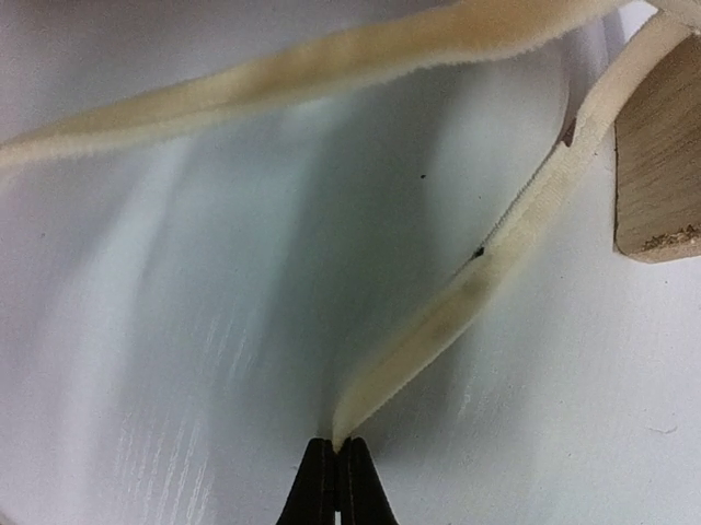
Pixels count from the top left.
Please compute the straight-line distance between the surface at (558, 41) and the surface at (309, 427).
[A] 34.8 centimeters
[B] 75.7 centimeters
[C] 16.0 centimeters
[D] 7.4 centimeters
[C]

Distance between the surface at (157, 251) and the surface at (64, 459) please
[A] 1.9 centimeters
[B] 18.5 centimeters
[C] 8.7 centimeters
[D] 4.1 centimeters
[C]

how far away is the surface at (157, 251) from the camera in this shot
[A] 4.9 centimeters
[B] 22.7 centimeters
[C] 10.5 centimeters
[C]

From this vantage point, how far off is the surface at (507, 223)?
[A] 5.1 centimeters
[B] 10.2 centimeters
[B]

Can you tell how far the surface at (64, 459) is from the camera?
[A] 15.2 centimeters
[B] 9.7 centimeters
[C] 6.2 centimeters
[B]

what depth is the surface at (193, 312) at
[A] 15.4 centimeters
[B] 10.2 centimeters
[B]

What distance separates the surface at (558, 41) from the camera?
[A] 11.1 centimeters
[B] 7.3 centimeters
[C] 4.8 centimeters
[A]

